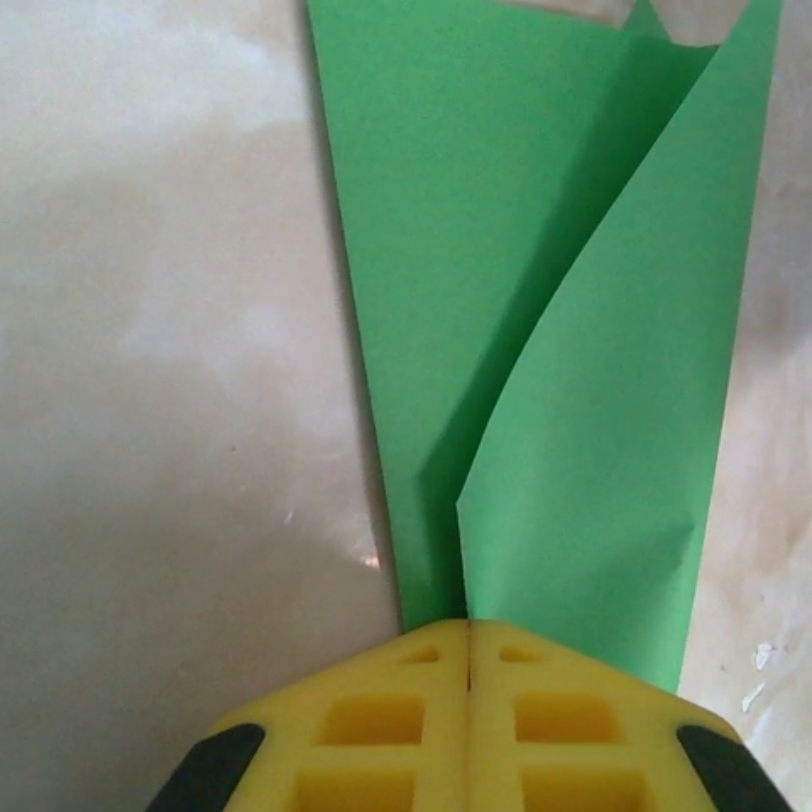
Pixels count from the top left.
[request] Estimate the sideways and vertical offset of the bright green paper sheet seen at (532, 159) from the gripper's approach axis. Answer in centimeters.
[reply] Right by 0.9 centimeters; up by 6.2 centimeters.
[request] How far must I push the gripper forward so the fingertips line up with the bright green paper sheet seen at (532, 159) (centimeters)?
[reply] 3.5 centimeters.
